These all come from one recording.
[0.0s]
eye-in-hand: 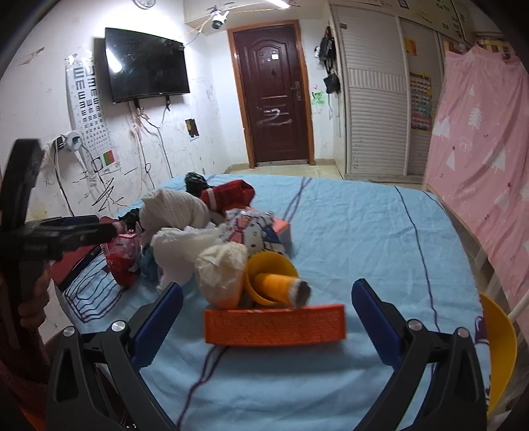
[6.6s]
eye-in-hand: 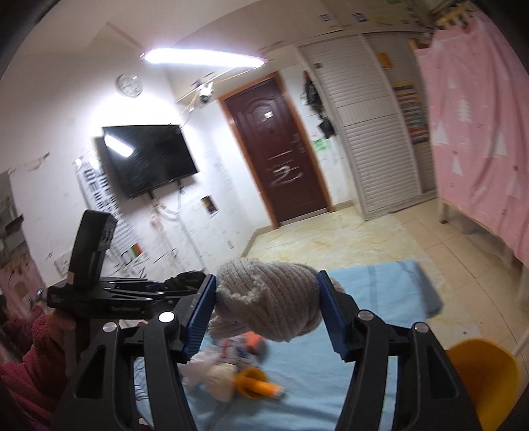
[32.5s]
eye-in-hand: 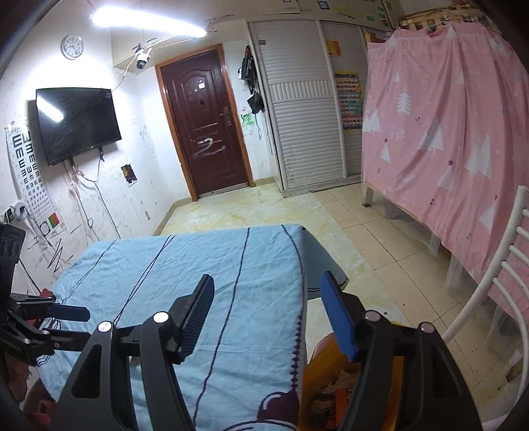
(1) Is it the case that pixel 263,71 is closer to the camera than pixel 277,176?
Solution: Yes.
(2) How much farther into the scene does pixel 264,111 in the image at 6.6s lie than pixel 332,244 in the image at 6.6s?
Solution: 455 millimetres.
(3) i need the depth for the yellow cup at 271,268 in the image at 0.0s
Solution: 158 millimetres.
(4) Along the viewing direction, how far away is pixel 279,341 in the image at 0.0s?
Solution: 111 millimetres.
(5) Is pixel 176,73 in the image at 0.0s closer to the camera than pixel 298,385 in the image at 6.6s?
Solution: No.
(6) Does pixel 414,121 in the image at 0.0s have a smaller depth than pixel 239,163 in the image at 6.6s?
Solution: Yes.
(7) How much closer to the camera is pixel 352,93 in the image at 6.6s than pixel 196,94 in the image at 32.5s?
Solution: 514 millimetres.
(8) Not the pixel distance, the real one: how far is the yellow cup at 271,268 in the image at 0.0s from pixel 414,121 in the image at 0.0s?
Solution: 2415 millimetres.
